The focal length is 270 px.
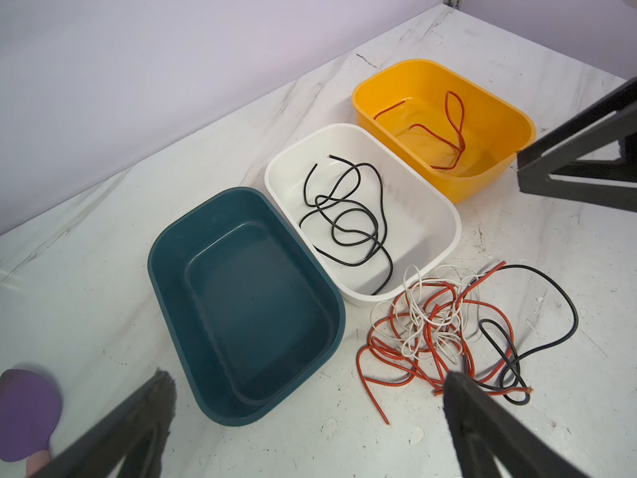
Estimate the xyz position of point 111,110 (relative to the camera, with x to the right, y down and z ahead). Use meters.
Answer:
(-0.363, -0.211, 0.458)

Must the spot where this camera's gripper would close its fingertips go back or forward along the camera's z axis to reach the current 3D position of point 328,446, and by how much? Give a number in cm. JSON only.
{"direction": "forward", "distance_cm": 17.8}

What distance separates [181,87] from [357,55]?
0.378 meters

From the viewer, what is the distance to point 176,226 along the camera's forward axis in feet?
1.130

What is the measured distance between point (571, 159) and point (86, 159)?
67.3 cm

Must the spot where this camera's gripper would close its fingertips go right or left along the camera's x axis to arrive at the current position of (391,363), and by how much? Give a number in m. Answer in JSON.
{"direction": "right", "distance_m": 0.081}

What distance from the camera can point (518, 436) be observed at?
69mm

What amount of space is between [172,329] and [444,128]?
480 millimetres

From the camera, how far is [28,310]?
38.3 centimetres

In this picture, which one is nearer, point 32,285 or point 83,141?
point 32,285

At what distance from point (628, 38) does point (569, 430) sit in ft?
2.104

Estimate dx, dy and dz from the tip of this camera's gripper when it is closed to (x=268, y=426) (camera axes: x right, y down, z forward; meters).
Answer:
(-0.050, 0.135, 0.191)

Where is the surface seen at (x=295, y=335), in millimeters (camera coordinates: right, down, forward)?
(-29, 108, 323)

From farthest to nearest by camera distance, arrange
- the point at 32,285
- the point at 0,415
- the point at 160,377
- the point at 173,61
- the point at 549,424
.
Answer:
the point at 173,61
the point at 32,285
the point at 0,415
the point at 549,424
the point at 160,377

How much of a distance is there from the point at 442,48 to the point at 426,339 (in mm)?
577

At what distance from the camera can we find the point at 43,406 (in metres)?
0.311

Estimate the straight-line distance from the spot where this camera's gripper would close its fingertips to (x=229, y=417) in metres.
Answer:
0.192

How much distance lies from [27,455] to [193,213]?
1.004ft

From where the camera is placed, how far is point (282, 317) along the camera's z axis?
0.334 metres

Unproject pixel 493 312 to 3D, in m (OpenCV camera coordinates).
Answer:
(0.200, 0.079, 0.315)

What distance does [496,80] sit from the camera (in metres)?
0.504

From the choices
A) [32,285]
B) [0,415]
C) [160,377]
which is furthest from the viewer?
[32,285]

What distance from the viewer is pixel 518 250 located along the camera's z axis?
34.6 centimetres

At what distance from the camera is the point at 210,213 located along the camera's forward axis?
0.366 metres

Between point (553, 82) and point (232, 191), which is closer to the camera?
point (232, 191)

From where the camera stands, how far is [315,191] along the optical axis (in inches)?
16.64
